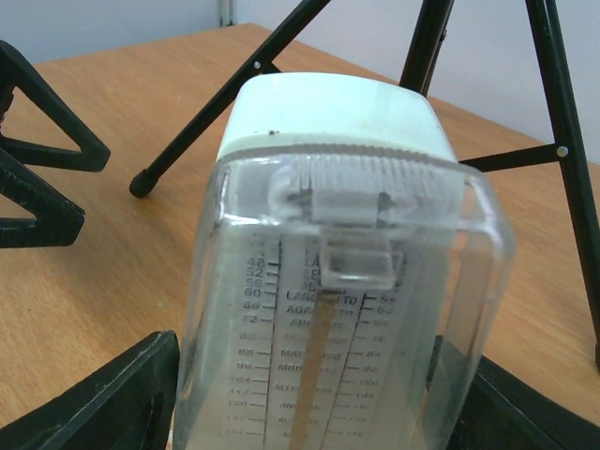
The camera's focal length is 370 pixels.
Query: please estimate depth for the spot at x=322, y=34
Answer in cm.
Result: 64.2
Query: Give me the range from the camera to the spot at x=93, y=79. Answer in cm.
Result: 49.1
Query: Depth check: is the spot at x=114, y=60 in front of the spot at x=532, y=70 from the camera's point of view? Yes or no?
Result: no
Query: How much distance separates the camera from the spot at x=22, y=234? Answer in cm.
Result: 13.9
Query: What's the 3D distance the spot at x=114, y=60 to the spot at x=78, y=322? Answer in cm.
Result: 44.9
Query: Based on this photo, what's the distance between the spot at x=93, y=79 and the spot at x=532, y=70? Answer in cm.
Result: 57.3
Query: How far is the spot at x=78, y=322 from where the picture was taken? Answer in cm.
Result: 23.9
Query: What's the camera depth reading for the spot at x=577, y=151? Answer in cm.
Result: 21.2
